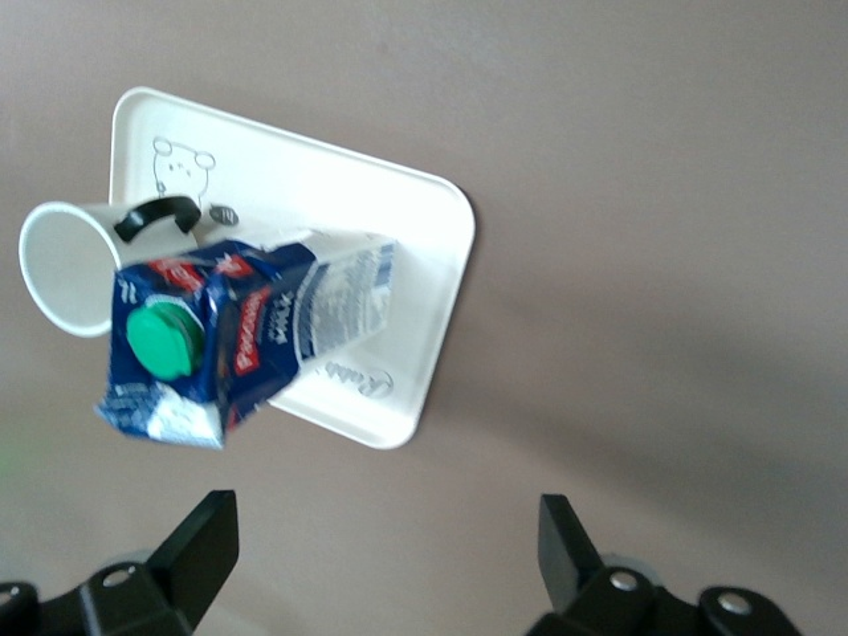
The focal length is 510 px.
Query: How far should you strafe to line up with the cup?
[A] 26 centimeters to the right [B] 26 centimeters to the left
Result: [B] 26 centimeters to the left
Query: In the approach direction, what's the distance between the fingertips and the cup?
[A] 24 centimeters [B] 13 centimeters [C] 3 centimeters [D] 7 centimeters
Result: [A] 24 centimeters
